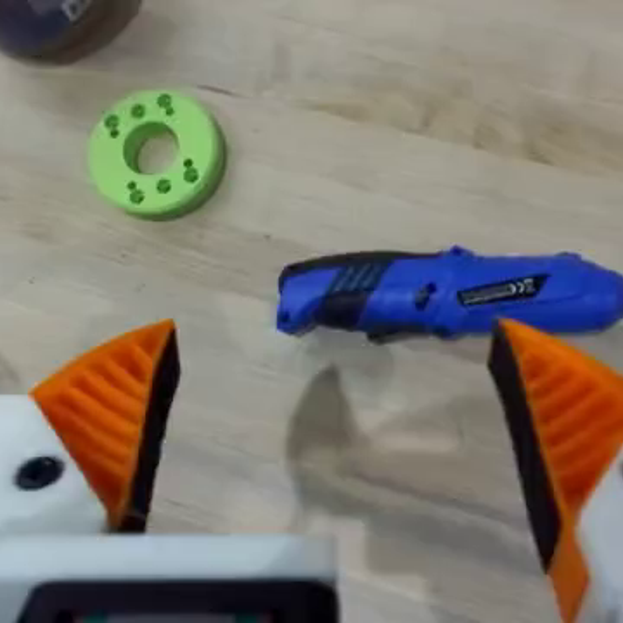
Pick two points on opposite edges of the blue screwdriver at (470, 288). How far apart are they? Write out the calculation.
Physical size ≈ 4.7 cm
Edges: (469, 251), (473, 332)
Size in pixels = √((473 − 469)² + (332 − 251)²) = 81 px
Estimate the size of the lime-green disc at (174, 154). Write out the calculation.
Physical size ≈ 9.1 cm
Edges: (89, 154), (224, 154)
Size in pixels = 224 − 89 = 135 px
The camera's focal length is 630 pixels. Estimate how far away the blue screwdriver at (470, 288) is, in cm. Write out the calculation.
Depth = focal length × physical size / size in pixels = 630 × 4.7 / 81 = 36.6 cm
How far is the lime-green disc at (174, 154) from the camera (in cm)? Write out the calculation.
Depth = focal length × physical size / size in pixels = 630 × 9.1 / 135 = 42.5 cm
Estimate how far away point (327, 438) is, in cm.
39.6
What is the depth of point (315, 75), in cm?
43.8
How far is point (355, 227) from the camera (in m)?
0.42
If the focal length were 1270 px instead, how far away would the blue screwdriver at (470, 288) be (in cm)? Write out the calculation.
Depth = focal length × physical size / size in pixels = 1270 × 4.7 / 81 = 73.7 cm
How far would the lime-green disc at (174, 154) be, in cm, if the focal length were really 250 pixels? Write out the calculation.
Depth = focal length × physical size / size in pixels = 250 × 9.1 / 135 = 16.9 cm
